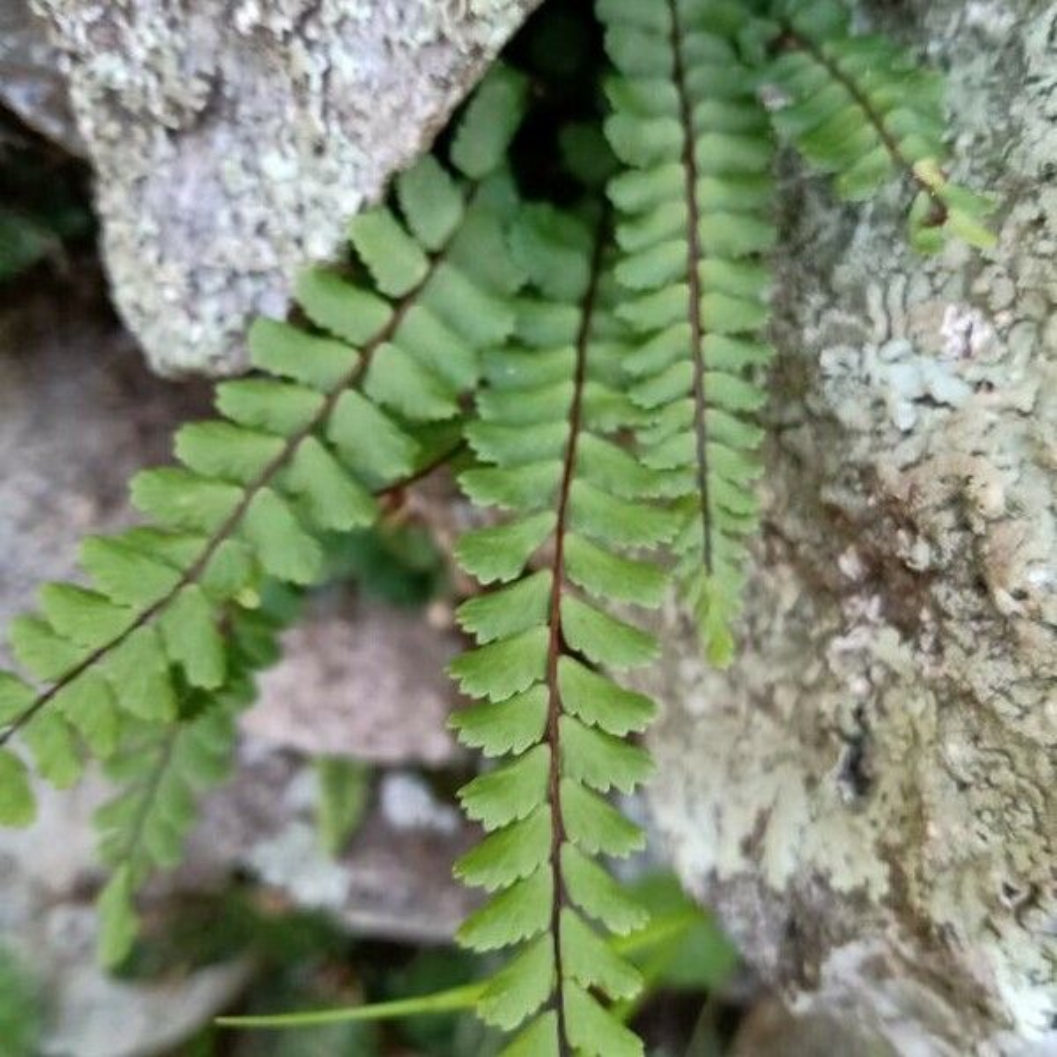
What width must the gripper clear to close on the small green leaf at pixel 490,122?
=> 6 millimetres, roughly.
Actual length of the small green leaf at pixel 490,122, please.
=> Best guess, 12 millimetres.
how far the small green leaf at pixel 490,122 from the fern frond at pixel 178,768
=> 86 millimetres or so.
